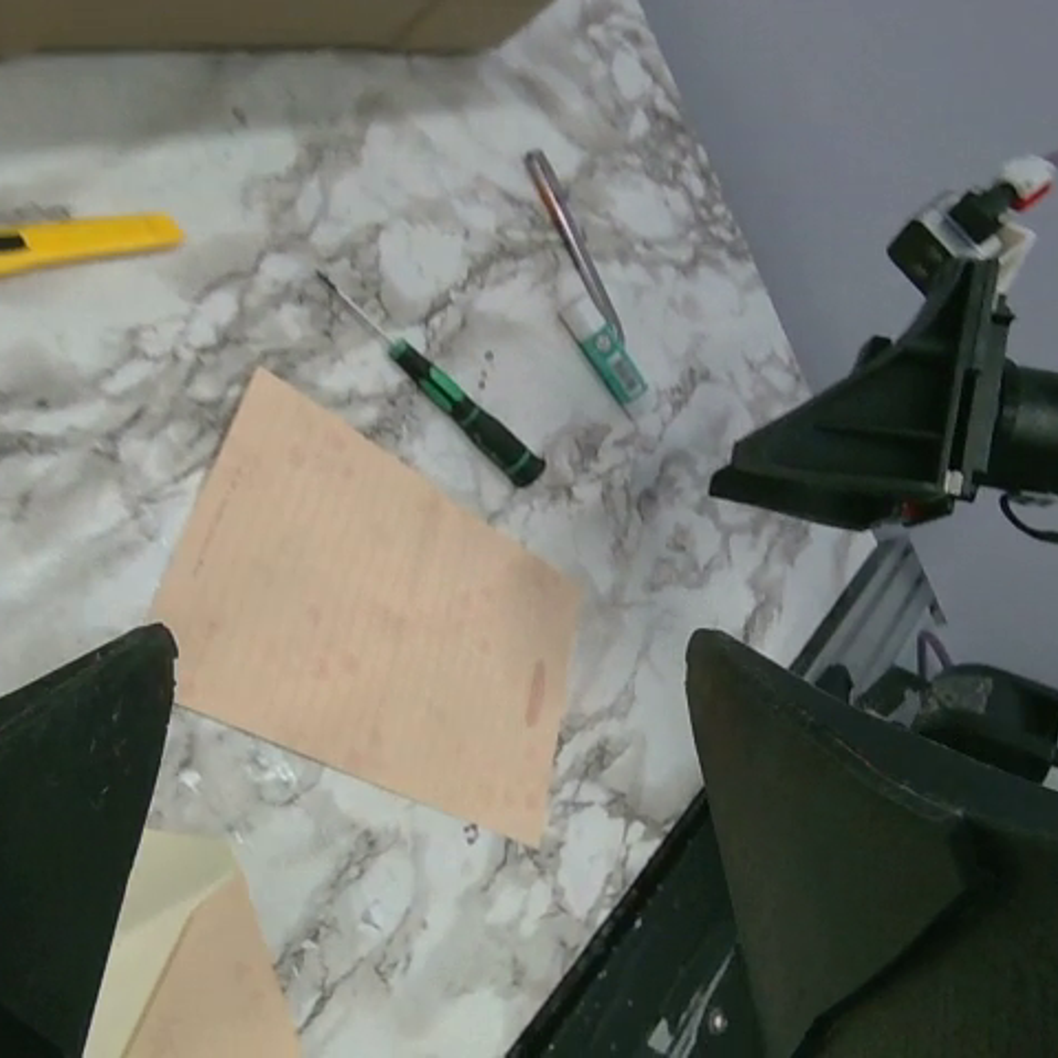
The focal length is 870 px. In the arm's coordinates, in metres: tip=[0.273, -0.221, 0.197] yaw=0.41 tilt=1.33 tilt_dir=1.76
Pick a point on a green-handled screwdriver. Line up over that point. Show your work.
Green-handled screwdriver: pixel (483, 428)
Spot straight below the gripper: (72, 756)
Gap right in the image ≈ 0.166 m
Gap up in the image ≈ 0.172 m
Image right, in the arm's axes = (cos(yaw), sin(yaw)) = (cos(0.41), sin(0.41)) = (0.917, 0.399)
Image up, in the arm's axes = (-sin(yaw), cos(yaw)) = (-0.399, 0.917)
Move = gap right × image right + gap up × image up = 0.166 × (0.917, 0.399) + 0.172 × (-0.399, 0.917) = (0.084, 0.224) m
New position = tip + move = (0.273, -0.221) + (0.084, 0.224) = (0.357, 0.003) m
Length of the move = √(0.084² + 0.224²) = 0.239 m
Lined up to begin with (within 0.02 m)? 0.239 ≥ 0.02, so no
